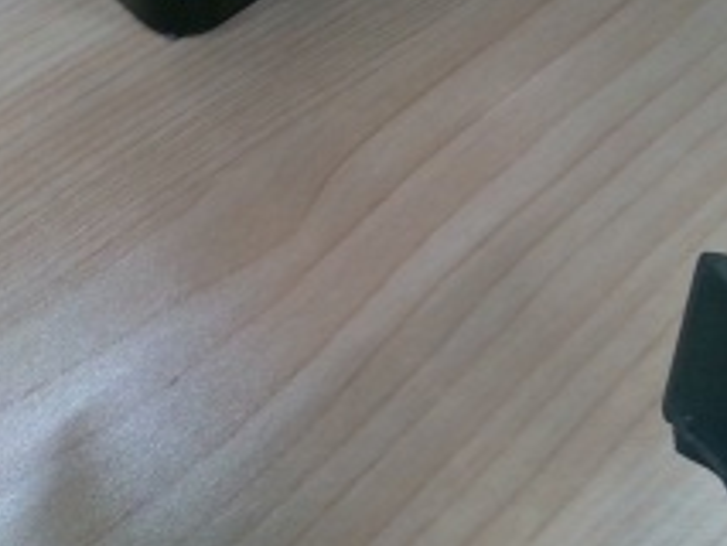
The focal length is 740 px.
**Question:** What distance is point (x=445, y=496) from the camera at?
**Answer:** 4.9 inches

**Question:** Find the distance between point (x=247, y=305) and the camera.
**Answer:** 5.3 inches

**Question:** What's the camera depth reading for point (x=220, y=168)?
**Answer:** 5.6 inches

